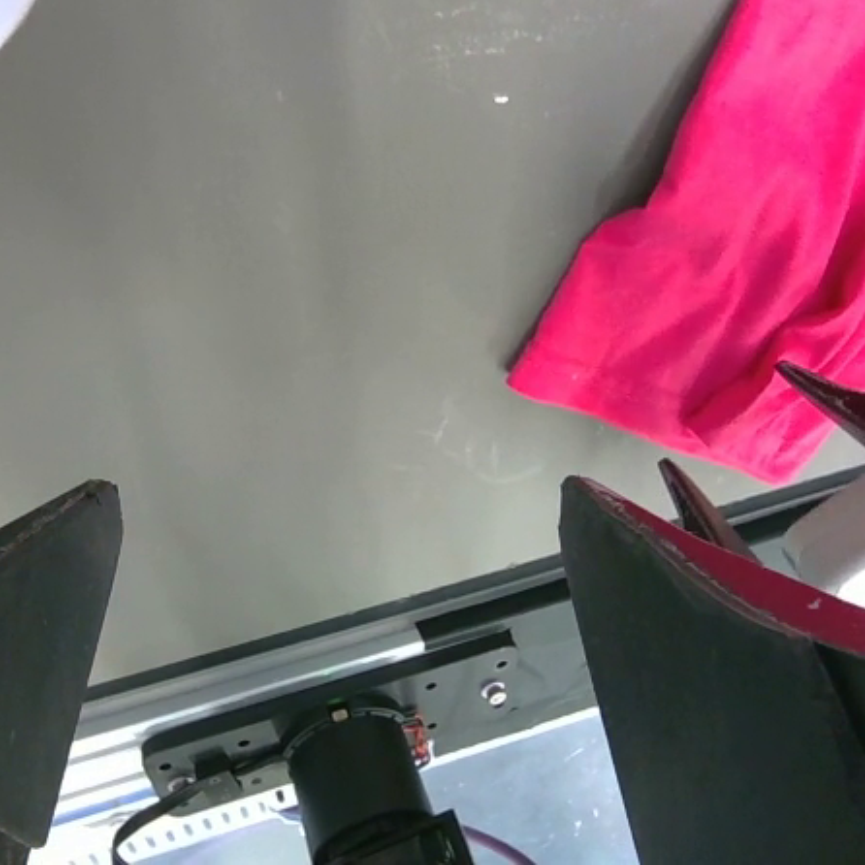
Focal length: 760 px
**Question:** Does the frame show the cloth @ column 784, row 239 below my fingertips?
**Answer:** No.

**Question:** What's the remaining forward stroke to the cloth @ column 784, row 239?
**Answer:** 14.7 centimeters.

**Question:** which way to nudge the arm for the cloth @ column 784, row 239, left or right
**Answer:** Right.

